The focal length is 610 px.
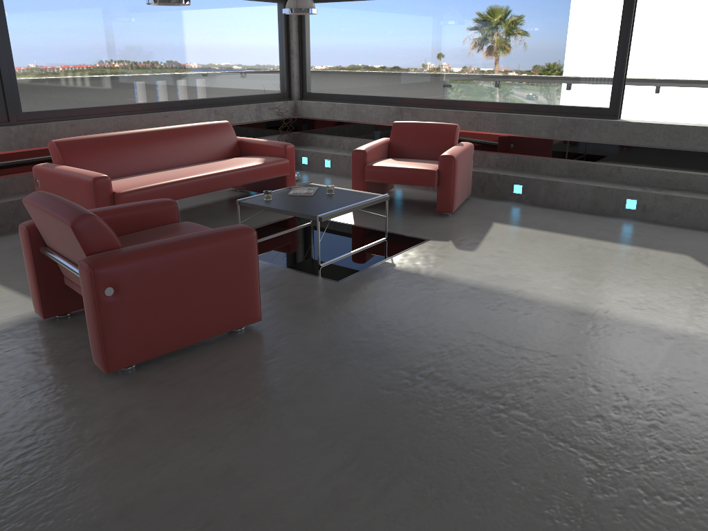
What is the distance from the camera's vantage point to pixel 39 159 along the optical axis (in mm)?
6432

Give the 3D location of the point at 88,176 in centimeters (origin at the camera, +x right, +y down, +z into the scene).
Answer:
(-229, -77, 529)

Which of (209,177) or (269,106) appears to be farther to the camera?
(269,106)

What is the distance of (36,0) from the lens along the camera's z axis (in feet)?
20.5

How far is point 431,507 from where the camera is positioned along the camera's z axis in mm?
2398

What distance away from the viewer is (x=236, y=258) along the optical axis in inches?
145

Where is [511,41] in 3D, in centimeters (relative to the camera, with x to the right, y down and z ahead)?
(190, -270, 740)

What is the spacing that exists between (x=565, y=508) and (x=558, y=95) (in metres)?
5.89

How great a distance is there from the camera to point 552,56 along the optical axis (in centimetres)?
716

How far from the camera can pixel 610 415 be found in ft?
9.88

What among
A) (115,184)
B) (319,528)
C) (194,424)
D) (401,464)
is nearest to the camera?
(319,528)

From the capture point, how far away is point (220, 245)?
3.58 m

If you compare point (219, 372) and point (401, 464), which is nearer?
point (401, 464)

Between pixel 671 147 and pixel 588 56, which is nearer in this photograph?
pixel 671 147

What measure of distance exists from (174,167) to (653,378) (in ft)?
17.2

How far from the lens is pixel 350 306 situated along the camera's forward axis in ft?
14.1

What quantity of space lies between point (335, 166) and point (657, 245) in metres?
4.54

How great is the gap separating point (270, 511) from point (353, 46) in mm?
7554

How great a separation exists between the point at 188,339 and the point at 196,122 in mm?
5065

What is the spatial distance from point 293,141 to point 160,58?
255 cm

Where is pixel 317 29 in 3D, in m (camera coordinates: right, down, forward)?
(-0.54, -3.48, 9.03)

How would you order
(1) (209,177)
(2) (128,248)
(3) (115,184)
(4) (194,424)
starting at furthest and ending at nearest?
(1) (209,177) → (3) (115,184) → (2) (128,248) → (4) (194,424)

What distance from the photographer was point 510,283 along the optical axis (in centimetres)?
471
